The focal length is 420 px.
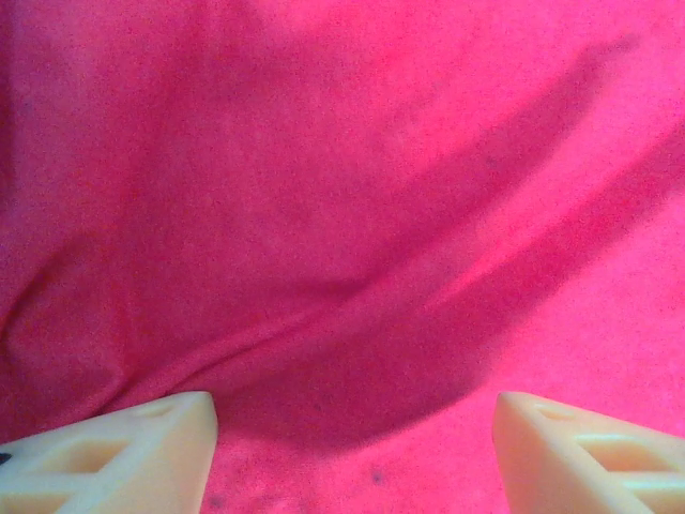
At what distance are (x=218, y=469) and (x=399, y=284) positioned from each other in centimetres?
5.9

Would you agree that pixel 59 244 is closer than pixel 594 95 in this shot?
Yes

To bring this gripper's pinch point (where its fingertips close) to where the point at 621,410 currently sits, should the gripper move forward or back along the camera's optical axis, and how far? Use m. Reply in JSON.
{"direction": "forward", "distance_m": 0.018}

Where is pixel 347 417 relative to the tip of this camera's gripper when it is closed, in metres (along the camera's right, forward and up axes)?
(-0.001, 0.006, -0.003)

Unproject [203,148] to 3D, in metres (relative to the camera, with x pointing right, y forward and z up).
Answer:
(-0.031, 0.091, 0.024)

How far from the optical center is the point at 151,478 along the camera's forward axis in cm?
6.6

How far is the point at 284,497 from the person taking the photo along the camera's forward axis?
0.095m

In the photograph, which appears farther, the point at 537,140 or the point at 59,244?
the point at 537,140

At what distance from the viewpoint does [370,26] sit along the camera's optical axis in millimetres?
96

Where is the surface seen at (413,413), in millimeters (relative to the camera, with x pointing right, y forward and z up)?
(16, 104, -39)

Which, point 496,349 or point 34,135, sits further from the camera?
point 496,349

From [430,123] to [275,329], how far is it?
6.1 cm

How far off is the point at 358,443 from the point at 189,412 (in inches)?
1.56

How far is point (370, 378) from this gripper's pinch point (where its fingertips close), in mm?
11

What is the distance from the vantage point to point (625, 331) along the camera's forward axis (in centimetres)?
11.2

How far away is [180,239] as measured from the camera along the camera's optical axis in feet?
0.300

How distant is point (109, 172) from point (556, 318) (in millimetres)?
110

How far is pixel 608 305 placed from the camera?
0.365 ft

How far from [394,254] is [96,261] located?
0.065 m

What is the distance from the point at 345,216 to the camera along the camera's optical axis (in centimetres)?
9.8

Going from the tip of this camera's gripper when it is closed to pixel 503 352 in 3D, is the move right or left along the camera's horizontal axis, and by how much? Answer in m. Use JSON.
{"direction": "right", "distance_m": 0.038}

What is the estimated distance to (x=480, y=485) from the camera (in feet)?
0.355

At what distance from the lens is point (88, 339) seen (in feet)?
0.280

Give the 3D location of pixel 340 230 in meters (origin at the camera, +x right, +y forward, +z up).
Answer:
(-0.002, 0.098, 0.006)
